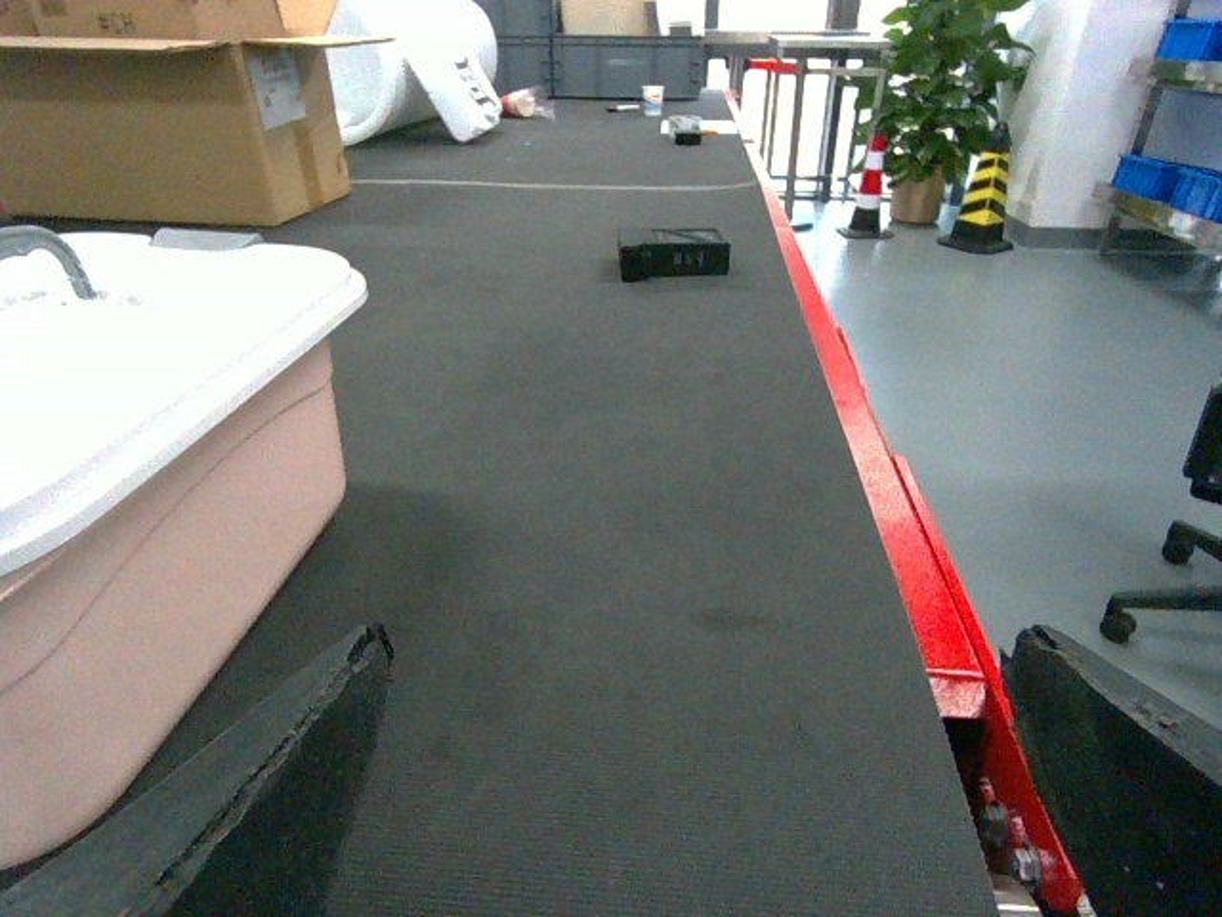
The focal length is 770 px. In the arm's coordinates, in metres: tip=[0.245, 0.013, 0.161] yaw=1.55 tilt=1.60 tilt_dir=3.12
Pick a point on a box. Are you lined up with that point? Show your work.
Box: pixel (134, 575)
Spot straight below the gripper: below the picture
Gap right in the picture ≈ -0.200 m
Gap up in the picture ≈ 0.160 m
Picture right, in the arm's axes = (cos(yaw), sin(yaw)) = (cos(1.55), sin(1.55)) = (0.021, 1.000)
Picture up, in the arm's axes = (-sin(yaw), cos(yaw)) = (-1.000, 0.021)
Move = gap right × picture right + gap up × picture up = -0.200 × (0.021, 1.000) + 0.160 × (-1.000, 0.021) = (-0.164, -0.197) m
Goal = tip + move = (0.245, 0.013) + (-0.164, -0.197) = (0.081, -0.184) m
Length of the move = √((-0.164)² + (-0.197)²) = 0.256 m
Lined up (within 0.02 m)? 0.256 ≥ 0.02, so no
